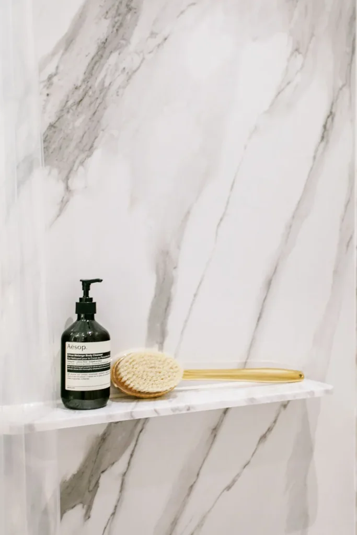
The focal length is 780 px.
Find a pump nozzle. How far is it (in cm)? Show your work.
Location: (85, 298)
Edges: (83, 313), (90, 279)
Apparent span = sqrt((90 - 83)^2 + (313 - 279)^2) = 35 px
Physical span: about 5.7 cm
Distance = focal length * physical span / apparent span = 780 * 5.7 / 35 = 127.0 cm
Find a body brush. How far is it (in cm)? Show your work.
Location: (171, 374)
Edges: (111, 372), (302, 375)
Apparent span = sqrt((302 - 111)^2 + (375 - 372)^2) = 191 px
Physical span: about 32.1 cm
Distance = focal length * physical span / apparent span = 780 * 32.1 / 191 = 131.1 cm
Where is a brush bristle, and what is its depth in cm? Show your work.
Location: (149, 372)
Edges: (115, 369), (182, 374)
Apparent span = sqrt((182 - 115)^2 + (374 - 369)^2) = 67 px
Physical span: about 11.1 cm
Distance = focal length * physical span / apparent span = 780 * 11.1 / 67 = 129.2 cm
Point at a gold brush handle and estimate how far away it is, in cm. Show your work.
Location: (246, 375)
Edges: (183, 374), (303, 376)
Apparent span = sqrt((303 - 183)^2 + (376 - 374)^2) = 120 px
Physical span: about 21.4 cm
Distance = focal length * physical span / apparent span = 780 * 21.4 / 120 = 139.1 cm
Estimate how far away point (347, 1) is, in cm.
153.7
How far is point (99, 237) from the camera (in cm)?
133.0
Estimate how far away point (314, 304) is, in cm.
150.8
